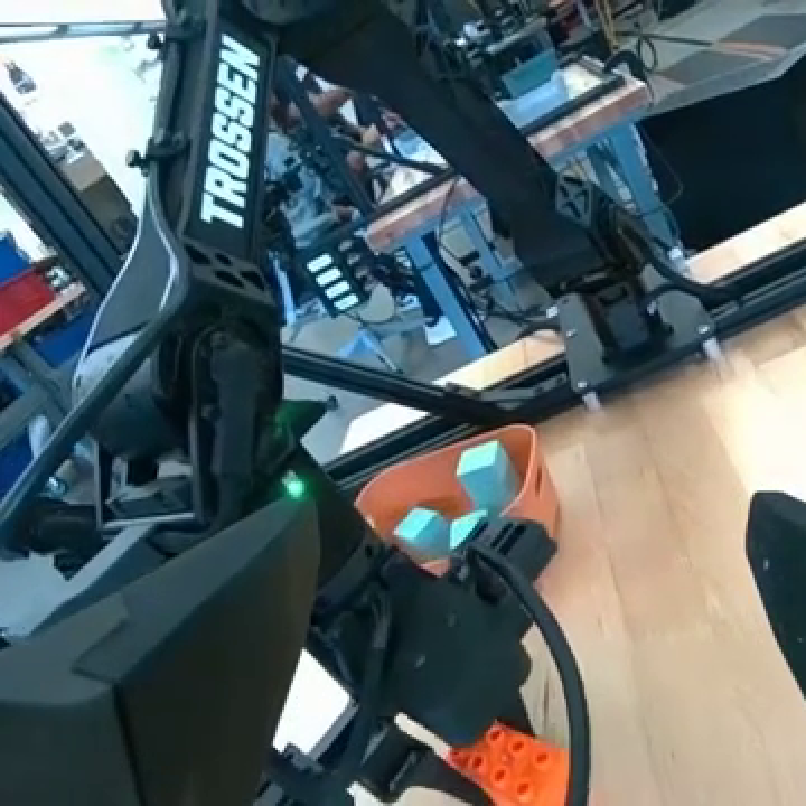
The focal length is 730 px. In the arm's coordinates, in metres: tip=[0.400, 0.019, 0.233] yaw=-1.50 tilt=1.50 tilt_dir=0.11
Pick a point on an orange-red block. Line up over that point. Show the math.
Orange-red block: pixel (511, 762)
Where the gripper would land: below the picture
Gap right in the picture ≈ -0.110 m
Gap up in the picture ≈ 0.147 m
Picture right, in the arm's axes = (cos(yaw), sin(yaw)) = (cos(-1.50), sin(-1.50)) = (0.071, -0.997)
Picture up, in the arm's axes = (-sin(yaw), cos(yaw)) = (0.997, 0.071)
Move = gap right × picture right + gap up × picture up = -0.110 × (0.071, -0.997) + 0.147 × (0.997, 0.071) = (0.139, 0.120) m
New position = tip + move = (0.400, 0.019) + (0.139, 0.120) = (0.539, 0.139) m
Distance to move = √(0.139² + 0.120²) = 0.184 m
Lined up to begin with (within 0.02 m)? 0.184 ≥ 0.02, so no
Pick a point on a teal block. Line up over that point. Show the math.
Teal block: pixel (486, 473)
Where the gripper would land: below the picture
Gap right in the picture ≈ -0.098 m
Gap up in the picture ≈ 0.339 m
Picture right, in the arm's axes = (cos(yaw), sin(yaw)) = (cos(-1.50), sin(-1.50)) = (0.071, -0.997)
Picture up, in the arm's axes = (-sin(yaw), cos(yaw)) = (0.997, 0.071)
Move = gap right × picture right + gap up × picture up = -0.098 × (0.071, -0.997) + 0.339 × (0.997, 0.071) = (0.331, 0.122) m
New position = tip + move = (0.400, 0.019) + (0.331, 0.122) = (0.731, 0.141) m
Distance to move = √(0.331² + 0.122²) = 0.353 m
Lined up to begin with (within 0.02 m)? 0.353 ≥ 0.02, so no
